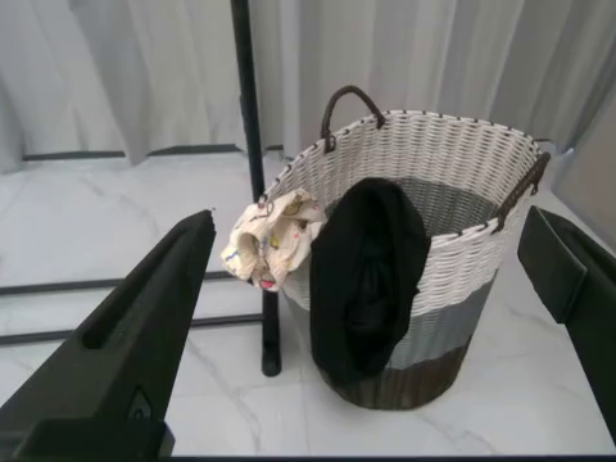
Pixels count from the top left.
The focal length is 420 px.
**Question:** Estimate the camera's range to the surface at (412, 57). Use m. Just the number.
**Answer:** 1.38

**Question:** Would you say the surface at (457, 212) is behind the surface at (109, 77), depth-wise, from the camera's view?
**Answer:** No

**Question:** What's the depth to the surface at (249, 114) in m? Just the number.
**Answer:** 0.70

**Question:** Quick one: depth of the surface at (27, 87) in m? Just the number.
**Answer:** 1.35

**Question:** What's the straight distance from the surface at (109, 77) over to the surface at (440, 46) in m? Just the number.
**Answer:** 1.05

